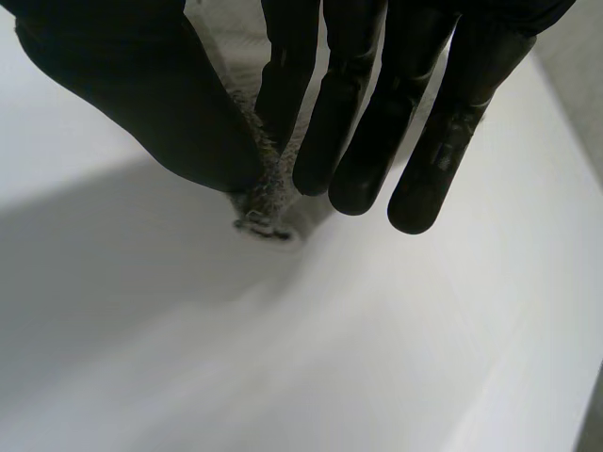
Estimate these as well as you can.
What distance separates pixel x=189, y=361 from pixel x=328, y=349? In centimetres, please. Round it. 8
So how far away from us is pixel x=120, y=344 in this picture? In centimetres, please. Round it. 16
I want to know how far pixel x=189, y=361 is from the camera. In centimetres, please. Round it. 18
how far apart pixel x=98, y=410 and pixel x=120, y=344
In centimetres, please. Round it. 3
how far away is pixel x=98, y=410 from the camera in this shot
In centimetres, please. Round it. 15
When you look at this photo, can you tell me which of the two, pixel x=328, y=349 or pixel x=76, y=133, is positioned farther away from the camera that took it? pixel x=328, y=349
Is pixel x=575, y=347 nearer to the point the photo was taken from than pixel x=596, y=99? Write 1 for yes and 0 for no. 1
